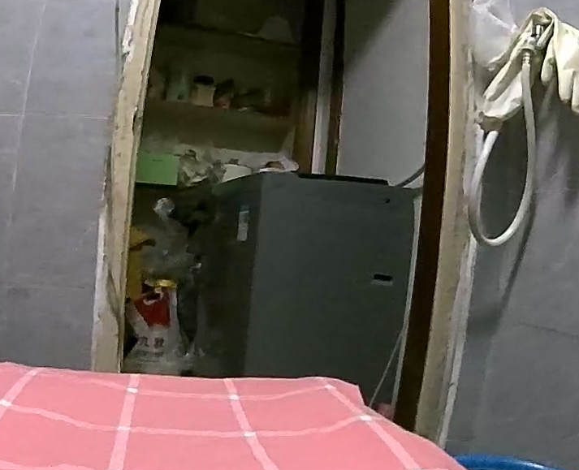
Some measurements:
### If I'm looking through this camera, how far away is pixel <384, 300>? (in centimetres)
142.3 cm.

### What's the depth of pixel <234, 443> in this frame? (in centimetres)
36.5 cm.

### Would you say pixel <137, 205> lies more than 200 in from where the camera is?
No.

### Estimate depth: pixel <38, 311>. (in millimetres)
758 mm.

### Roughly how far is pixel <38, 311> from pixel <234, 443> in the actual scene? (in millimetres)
548 mm.

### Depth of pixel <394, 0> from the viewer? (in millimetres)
1729 mm.

